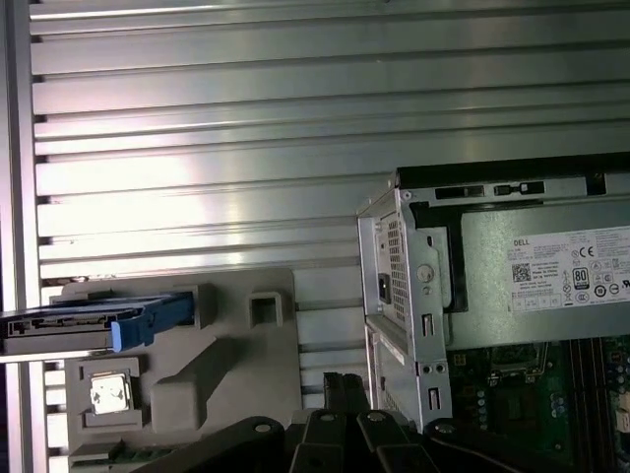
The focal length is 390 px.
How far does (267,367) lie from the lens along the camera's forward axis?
0.365 m

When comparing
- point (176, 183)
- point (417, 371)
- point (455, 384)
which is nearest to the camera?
point (417, 371)

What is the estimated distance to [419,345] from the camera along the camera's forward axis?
7.91 inches

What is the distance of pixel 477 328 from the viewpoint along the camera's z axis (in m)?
0.217

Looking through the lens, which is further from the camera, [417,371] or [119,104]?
[119,104]

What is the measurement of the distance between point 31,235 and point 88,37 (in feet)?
0.659

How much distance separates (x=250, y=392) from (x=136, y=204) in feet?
0.689

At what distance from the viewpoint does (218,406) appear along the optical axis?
362 mm

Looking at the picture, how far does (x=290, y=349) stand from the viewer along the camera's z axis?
0.366 meters

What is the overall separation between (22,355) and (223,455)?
0.187m

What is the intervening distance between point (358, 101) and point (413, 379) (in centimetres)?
27.5

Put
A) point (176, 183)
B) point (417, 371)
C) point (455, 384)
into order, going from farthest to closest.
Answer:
point (176, 183), point (455, 384), point (417, 371)

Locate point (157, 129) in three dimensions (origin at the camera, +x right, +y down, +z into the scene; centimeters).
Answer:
(-15.3, -10.9, 37.7)

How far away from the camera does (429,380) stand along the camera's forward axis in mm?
200

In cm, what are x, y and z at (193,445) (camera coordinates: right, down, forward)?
(-3.0, 5.1, 9.6)

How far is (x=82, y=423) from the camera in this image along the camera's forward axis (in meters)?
0.346

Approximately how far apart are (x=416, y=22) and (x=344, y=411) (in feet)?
1.280

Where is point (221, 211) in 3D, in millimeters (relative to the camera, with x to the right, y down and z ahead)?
(-90, -29, 375)

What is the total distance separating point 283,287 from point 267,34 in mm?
249

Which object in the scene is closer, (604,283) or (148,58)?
(604,283)

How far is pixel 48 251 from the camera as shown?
0.371 meters

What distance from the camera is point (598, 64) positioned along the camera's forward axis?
389 millimetres

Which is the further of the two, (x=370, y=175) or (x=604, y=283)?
(x=370, y=175)
